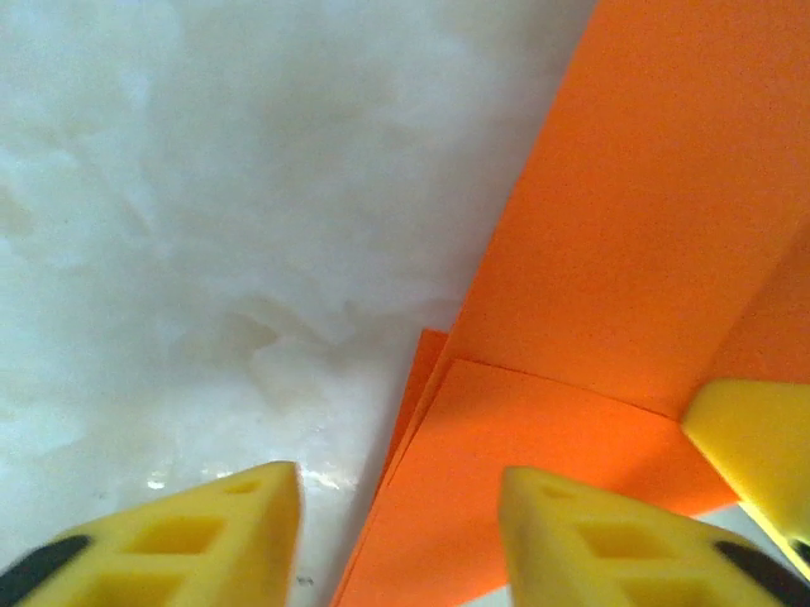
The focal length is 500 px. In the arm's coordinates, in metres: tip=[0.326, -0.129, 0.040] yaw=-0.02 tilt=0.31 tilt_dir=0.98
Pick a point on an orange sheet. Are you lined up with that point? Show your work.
Orange sheet: pixel (432, 553)
Where the gripper would land: (379, 422)
Error right in the image ≈ 0.014 m
Error up in the image ≈ -0.035 m
Image right, in the arm's axes = (cos(yaw), sin(yaw)) = (cos(-0.02), sin(-0.02)) = (1.000, -0.020)
Image up, in the arm's axes = (-sin(yaw), cos(yaw)) = (0.020, 1.000)
Move = error right * image right + error up * image up = 0.014 * (1.000, -0.020) + (-0.035) * (0.020, 1.000) = (0.013, -0.035) m
Target = tip + move = (0.326, -0.129) + (0.013, -0.035) = (0.339, -0.164) m
Length of the move = sqrt(0.013^2 + (-0.035)^2) = 0.037 m
Lined up (within 0.02 m)? 0.037 >= 0.02, so no
